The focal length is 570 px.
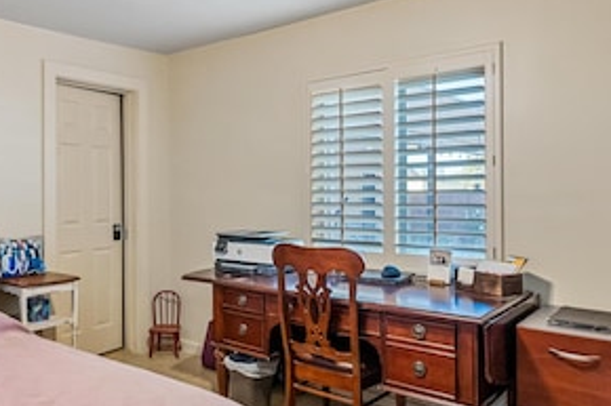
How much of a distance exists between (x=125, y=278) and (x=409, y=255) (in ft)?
7.25

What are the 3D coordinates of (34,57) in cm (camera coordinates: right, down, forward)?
(-179, -96, 346)

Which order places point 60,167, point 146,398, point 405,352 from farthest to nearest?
point 60,167 → point 405,352 → point 146,398

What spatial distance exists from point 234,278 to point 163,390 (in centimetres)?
126

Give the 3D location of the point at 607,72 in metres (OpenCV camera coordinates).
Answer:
(1.32, -0.59, 2.84)

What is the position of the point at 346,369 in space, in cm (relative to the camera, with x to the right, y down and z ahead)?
(17, 79, 276)

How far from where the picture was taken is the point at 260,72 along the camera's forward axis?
3.92 meters

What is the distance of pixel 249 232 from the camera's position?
371 centimetres

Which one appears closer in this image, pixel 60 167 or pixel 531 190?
pixel 531 190

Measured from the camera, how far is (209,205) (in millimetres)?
4188

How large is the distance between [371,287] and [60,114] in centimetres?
243

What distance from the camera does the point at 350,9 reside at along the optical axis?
3517 mm

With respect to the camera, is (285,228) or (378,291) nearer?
(378,291)

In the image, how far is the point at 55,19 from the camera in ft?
11.0

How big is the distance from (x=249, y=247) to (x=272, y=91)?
1141 millimetres

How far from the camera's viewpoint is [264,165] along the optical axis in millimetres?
3899

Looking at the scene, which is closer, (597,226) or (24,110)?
(597,226)

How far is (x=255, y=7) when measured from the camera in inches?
133

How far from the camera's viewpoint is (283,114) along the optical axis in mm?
3807

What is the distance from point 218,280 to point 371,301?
937mm

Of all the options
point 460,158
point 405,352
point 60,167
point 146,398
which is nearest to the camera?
point 146,398

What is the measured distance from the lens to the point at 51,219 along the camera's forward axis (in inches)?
141

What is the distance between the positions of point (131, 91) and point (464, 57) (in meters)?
2.38
